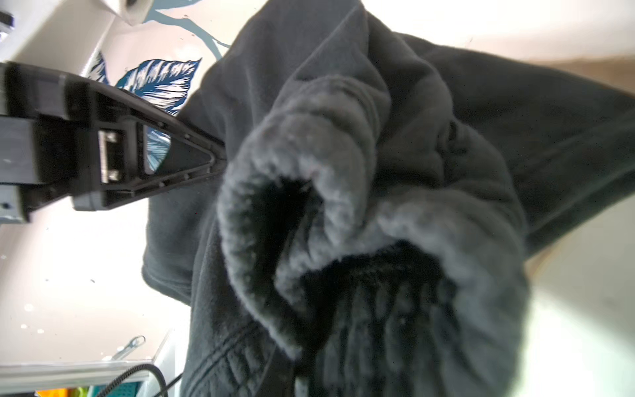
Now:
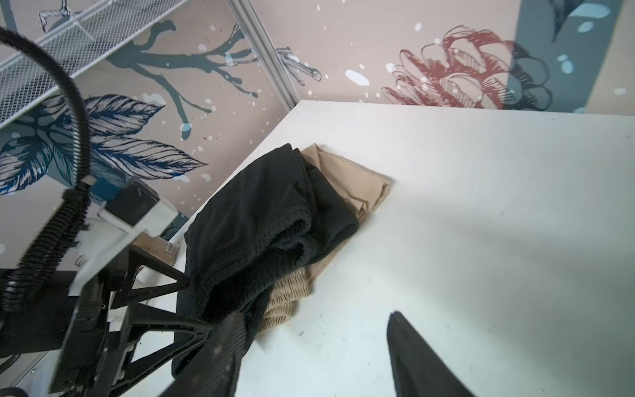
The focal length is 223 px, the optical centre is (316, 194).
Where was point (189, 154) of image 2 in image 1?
hidden
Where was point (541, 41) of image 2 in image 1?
out of view
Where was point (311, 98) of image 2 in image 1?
out of view
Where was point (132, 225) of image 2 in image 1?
moved
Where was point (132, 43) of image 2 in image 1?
out of view
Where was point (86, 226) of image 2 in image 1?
moved
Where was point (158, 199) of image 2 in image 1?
moved
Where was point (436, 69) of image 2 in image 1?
out of view
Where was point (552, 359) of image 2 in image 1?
out of view
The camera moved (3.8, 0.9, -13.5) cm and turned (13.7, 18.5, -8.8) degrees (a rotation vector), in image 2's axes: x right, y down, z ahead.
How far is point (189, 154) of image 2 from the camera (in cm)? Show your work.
Match in image 1: hidden, so can't triangulate
Estimated depth ≈ 59.6 cm
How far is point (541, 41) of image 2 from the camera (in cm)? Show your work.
Match in image 1: out of view, so can't triangulate
Estimated depth ≈ 28.0 cm
